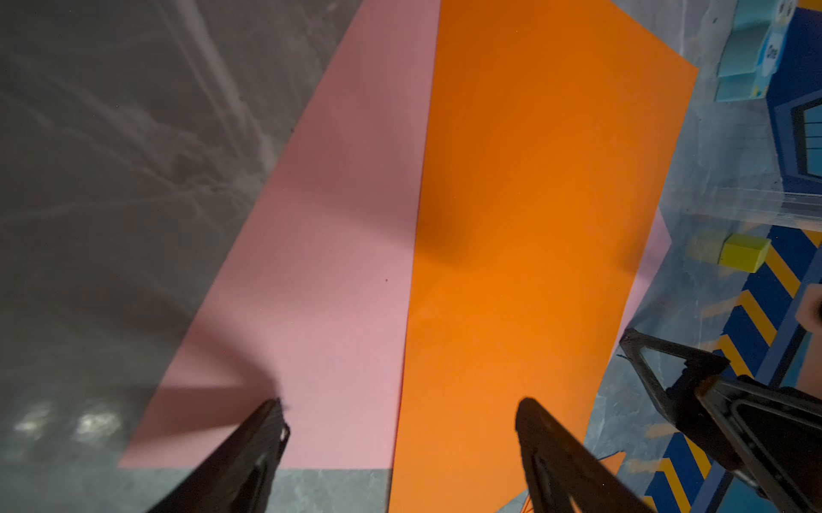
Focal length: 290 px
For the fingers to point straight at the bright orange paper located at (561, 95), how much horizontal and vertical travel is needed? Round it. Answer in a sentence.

Move 7 cm to the right and 9 cm up to align with the bright orange paper located at (561, 95).

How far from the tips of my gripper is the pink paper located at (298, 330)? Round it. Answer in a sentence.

The pink paper located at (298, 330) is 4 cm away.

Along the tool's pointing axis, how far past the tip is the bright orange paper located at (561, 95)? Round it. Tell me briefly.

The bright orange paper located at (561, 95): 8 cm.

